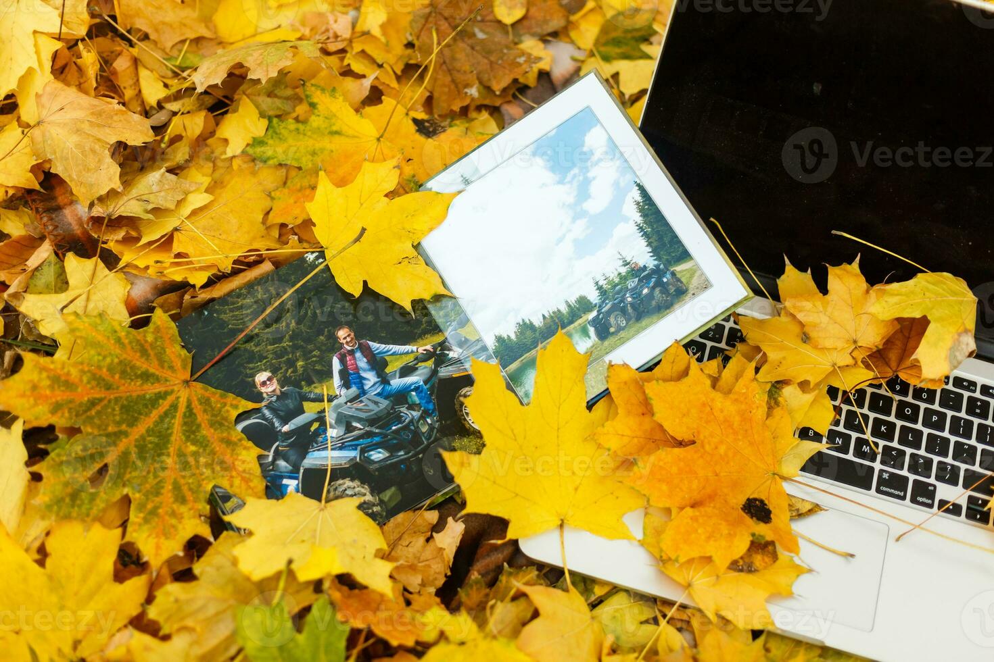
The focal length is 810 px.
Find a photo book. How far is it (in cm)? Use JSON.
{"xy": [509, 304], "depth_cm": 52.6}
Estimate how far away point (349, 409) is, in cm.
50.8
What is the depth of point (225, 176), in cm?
55.1
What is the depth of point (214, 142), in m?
0.566
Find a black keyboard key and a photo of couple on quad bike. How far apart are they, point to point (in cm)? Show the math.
Black keyboard key: pixel (840, 469), depth ≈ 51.8 cm
Photo of couple on quad bike: pixel (360, 384), depth ≈ 51.2 cm
Offset across the image ≈ 31.1 cm
Depth offset = 51.8 − 51.2 = 0.6 cm
Distance = √(offset across the image² + depth offset²) = √(31.1² + 0.6²) = 31.1 cm
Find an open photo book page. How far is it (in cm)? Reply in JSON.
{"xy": [575, 243], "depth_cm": 53.0}
